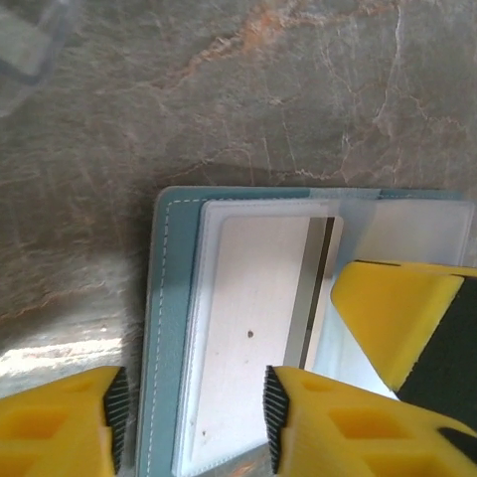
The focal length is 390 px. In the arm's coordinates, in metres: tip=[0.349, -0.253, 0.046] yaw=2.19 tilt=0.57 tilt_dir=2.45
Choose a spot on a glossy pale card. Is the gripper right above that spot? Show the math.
Glossy pale card: at (250, 319)
Where the gripper would land: (151, 336)
Offset right in the image ≈ 0.033 m
Offset up in the image ≈ -0.002 m
Image right, in the arm's axes = (cos(yaw), sin(yaw)) = (cos(2.19), sin(2.19)) = (-0.580, 0.814)
Image up, in the arm's axes = (-sin(yaw), cos(yaw)) = (-0.814, -0.580)
Move = offset right · image right + offset up · image up = 0.033 · (-0.580, 0.814) + (-0.002) · (-0.814, -0.580) = (-0.018, 0.028) m
New position = tip + move = (0.349, -0.253) + (-0.018, 0.028) = (0.331, -0.225) m
Distance to move = √((-0.018)² + 0.028²) = 0.033 m
Lined up (within 0.02 m)? 0.033 ≥ 0.02, so no
